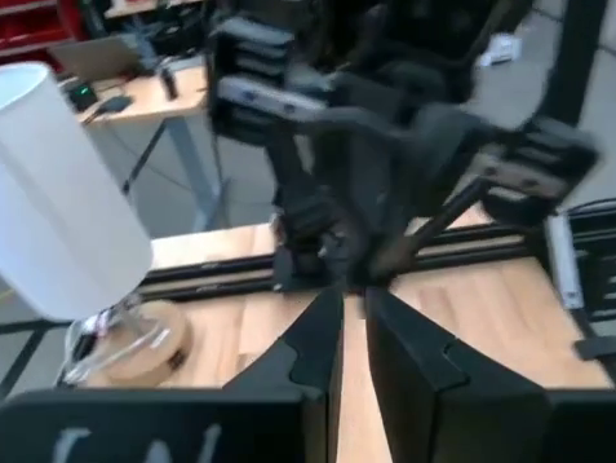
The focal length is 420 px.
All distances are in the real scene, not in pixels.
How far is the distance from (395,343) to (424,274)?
630mm

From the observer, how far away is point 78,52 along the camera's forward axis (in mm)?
2034

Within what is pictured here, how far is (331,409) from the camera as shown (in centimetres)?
6.8

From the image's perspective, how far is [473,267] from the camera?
2.214ft

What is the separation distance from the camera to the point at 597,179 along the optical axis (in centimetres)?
221.9

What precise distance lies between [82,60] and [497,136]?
2.340 m

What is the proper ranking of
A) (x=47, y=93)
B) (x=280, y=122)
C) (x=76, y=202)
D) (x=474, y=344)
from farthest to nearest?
1. (x=474, y=344)
2. (x=76, y=202)
3. (x=47, y=93)
4. (x=280, y=122)

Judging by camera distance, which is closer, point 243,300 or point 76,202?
point 76,202

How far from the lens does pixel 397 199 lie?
0.164 metres

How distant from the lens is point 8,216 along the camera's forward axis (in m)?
0.404

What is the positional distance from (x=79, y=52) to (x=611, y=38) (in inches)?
165.65

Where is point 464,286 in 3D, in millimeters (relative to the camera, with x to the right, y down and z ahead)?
(245, 86, 647)

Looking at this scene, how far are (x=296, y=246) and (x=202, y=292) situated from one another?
19.4 cm

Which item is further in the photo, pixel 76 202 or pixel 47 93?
pixel 76 202

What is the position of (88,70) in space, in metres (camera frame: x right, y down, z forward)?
(-1.080, -0.792, 2.080)

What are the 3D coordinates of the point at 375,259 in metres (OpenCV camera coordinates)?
(0.026, 0.011, 0.158)

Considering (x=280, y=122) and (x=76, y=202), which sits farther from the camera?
(x=76, y=202)

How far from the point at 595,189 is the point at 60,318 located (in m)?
2.480

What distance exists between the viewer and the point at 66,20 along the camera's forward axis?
450.2cm

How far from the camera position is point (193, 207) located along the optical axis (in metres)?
2.500

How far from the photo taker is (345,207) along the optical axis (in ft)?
0.597

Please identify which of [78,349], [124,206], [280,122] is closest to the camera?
[280,122]
